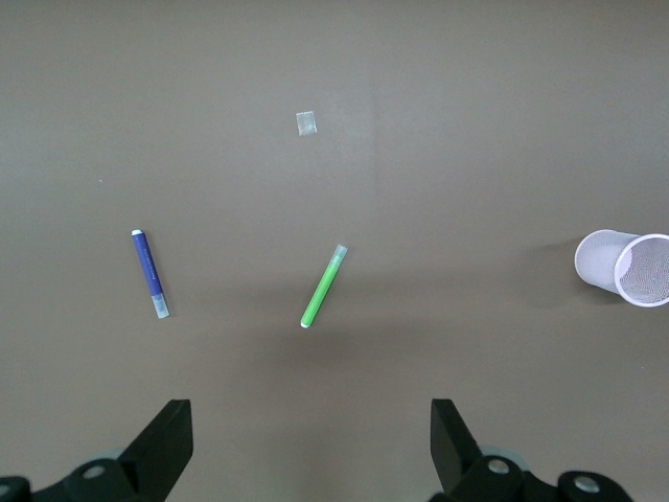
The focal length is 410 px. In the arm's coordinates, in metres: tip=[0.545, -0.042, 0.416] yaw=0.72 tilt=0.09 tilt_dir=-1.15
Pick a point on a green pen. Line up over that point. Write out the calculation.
Green pen: pixel (328, 276)
Spot straight below the gripper: (338, 246)
Error right in the picture ~ -0.015 m
Error up in the picture ~ -0.041 m
Picture right, in the arm's axes = (cos(yaw), sin(yaw)) = (cos(0.72), sin(0.72)) = (0.752, 0.659)
Picture up, in the arm's axes = (-sin(yaw), cos(yaw)) = (-0.659, 0.752)
Move = error right * picture right + error up * picture up = -0.015 * (0.752, 0.659) + (-0.041) * (-0.659, 0.752) = (0.016, -0.041) m
New position = tip + move = (0.545, -0.042) + (0.016, -0.041) = (0.561, -0.083) m
Length of the move = sqrt(0.016**2 + (-0.041)**2) = 0.044 m
Lined up before moving (within 0.02 m)? 0.044 >= 0.02, so no
